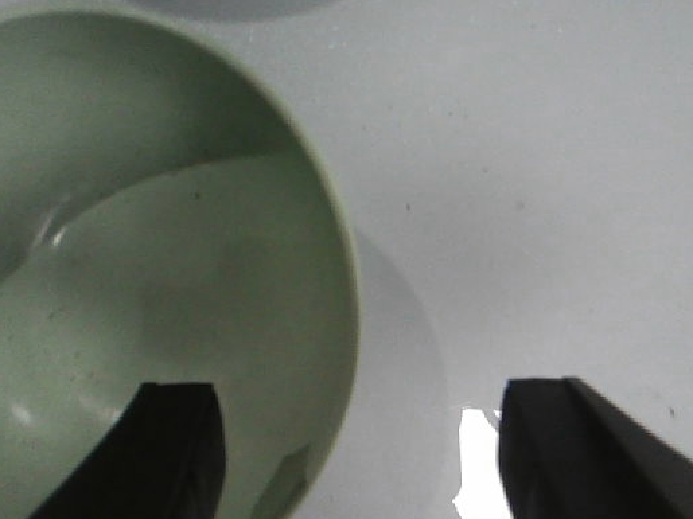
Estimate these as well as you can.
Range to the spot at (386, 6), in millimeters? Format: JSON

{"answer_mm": 201}

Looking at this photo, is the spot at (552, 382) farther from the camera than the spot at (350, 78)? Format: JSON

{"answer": false}

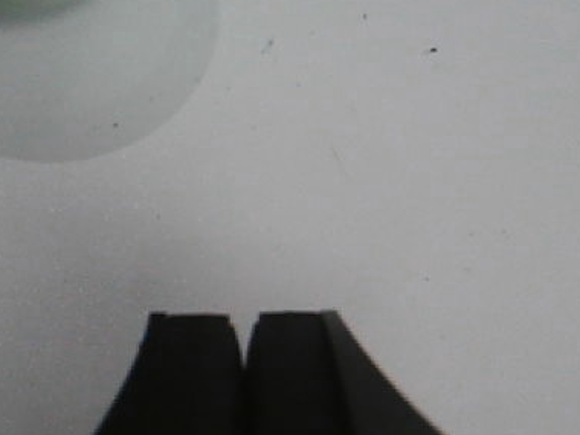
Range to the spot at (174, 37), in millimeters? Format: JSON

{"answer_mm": 315}

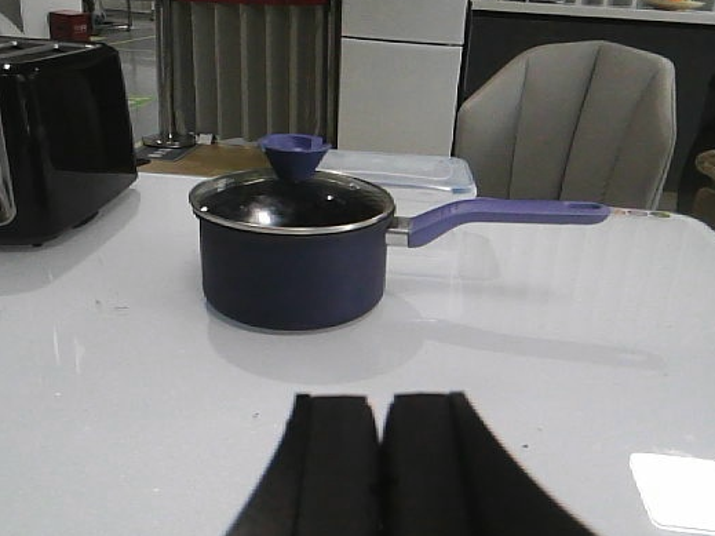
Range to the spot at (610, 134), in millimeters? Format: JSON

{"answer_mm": 1514}

